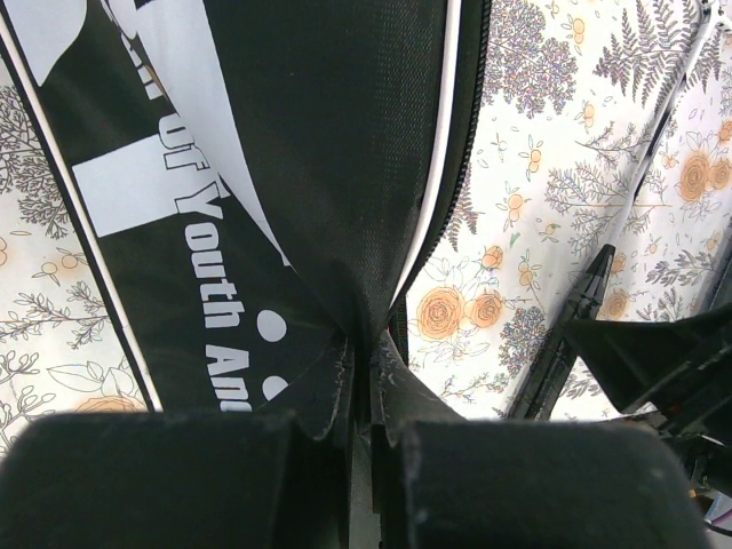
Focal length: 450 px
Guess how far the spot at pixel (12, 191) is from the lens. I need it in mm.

That's 202 mm.

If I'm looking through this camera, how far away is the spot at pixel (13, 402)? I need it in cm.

21.9 cm from the camera.

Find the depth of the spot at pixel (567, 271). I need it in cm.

Roughly 36.2 cm from the viewpoint.

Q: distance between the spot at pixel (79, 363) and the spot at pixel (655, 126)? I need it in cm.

About 45.0 cm apart.

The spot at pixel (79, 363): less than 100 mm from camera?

No

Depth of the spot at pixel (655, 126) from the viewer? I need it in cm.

Roughly 37.1 cm from the viewpoint.

